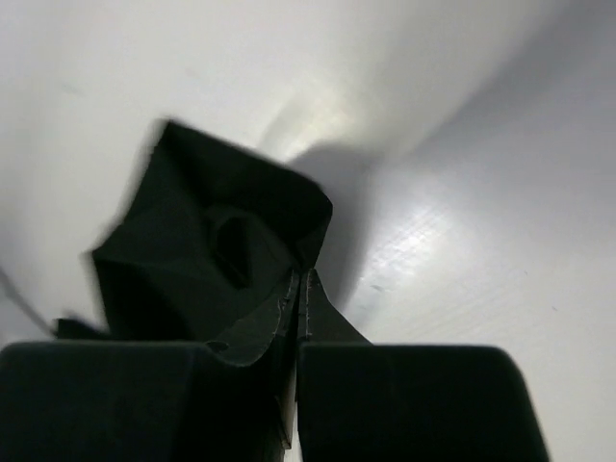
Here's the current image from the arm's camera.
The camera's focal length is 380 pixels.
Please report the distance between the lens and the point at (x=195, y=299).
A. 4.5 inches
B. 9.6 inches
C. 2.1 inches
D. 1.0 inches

B. 9.6 inches

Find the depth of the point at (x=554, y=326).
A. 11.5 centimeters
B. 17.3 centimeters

B. 17.3 centimeters

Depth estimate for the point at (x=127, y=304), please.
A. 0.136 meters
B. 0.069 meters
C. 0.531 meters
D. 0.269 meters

D. 0.269 meters

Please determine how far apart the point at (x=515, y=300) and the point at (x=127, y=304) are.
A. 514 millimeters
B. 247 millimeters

B. 247 millimeters

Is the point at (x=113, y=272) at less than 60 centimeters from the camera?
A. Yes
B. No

A. Yes

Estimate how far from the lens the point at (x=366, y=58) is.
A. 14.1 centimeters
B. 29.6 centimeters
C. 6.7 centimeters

A. 14.1 centimeters

